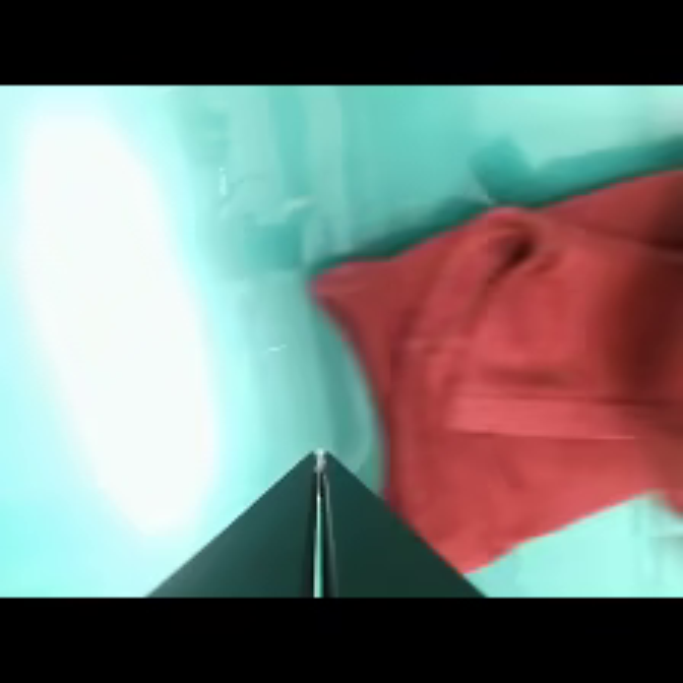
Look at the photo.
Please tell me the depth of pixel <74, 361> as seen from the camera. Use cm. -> Somewhere near 35.0 centimetres.
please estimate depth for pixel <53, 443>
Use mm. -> About 362 millimetres.
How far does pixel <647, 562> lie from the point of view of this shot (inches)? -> I'd estimate 17.3 inches.
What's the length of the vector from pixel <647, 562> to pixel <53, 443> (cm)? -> 34.6 centimetres or so.
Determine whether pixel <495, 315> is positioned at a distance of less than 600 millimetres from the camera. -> yes
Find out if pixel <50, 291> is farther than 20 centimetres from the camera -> yes
